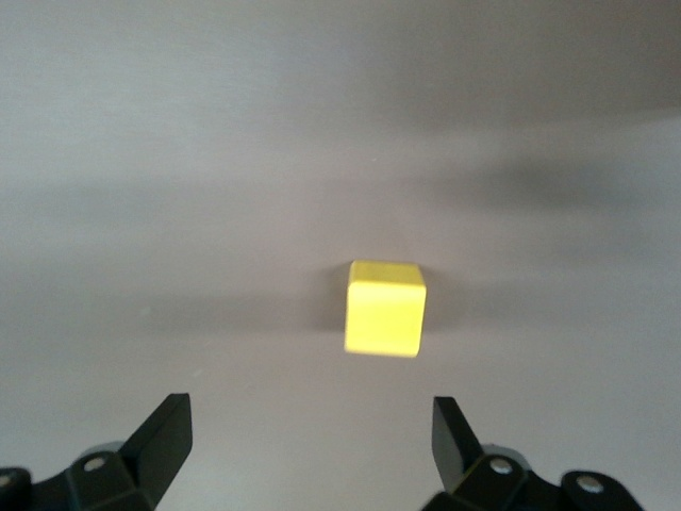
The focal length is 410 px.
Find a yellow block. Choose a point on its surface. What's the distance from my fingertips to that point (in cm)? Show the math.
Where the fingertips would meet: pixel (316, 407), depth ≈ 16.4 cm
Yellow block: pixel (386, 292), depth ≈ 26.6 cm
Forward = object depth - fingertip depth = 26.6 - 16.4 = 10.2 cm
Right of the fingertips ≈ 3.9 cm
Down from the fingertips ≈ -3.7 cm
Straight-line distance = √(forward² + right² + down²) = √(10.2² + 3.9² + (-3.7)²) = 11.5 cm
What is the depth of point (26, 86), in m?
0.29
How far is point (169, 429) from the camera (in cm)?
13.1
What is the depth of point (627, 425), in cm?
33.8
